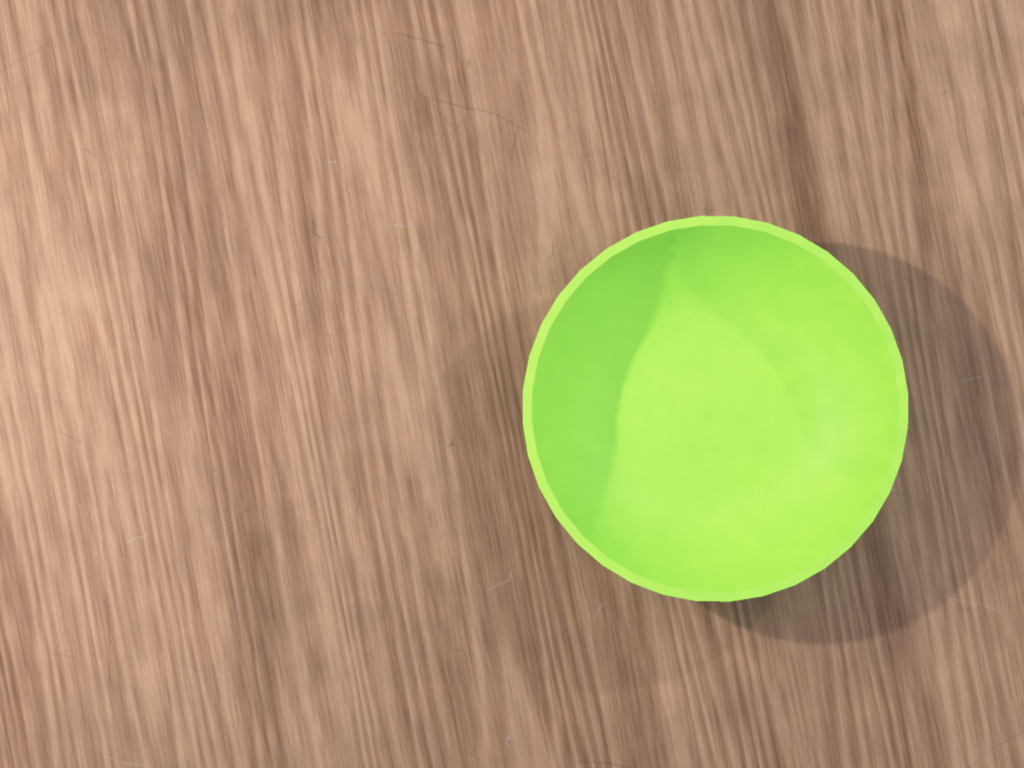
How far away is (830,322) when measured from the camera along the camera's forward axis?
2.569 ft

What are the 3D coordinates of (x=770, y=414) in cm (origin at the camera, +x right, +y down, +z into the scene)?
(8.8, 1.0, 79.3)

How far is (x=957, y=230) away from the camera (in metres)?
0.799

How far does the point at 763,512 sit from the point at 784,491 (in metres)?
0.010

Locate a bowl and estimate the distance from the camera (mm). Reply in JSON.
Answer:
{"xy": [715, 408], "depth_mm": 793}

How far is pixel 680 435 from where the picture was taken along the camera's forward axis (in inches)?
31.20

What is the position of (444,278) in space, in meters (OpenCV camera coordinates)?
(-0.023, -0.036, 0.798)

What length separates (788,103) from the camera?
2.627 ft

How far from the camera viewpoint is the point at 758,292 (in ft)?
2.589

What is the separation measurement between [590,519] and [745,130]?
0.477 ft

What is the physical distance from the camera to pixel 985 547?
0.795 m

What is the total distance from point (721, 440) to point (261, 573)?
163 millimetres

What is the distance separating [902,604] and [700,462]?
0.085 m

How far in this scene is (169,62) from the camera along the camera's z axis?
0.801 m

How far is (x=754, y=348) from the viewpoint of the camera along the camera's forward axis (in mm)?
794
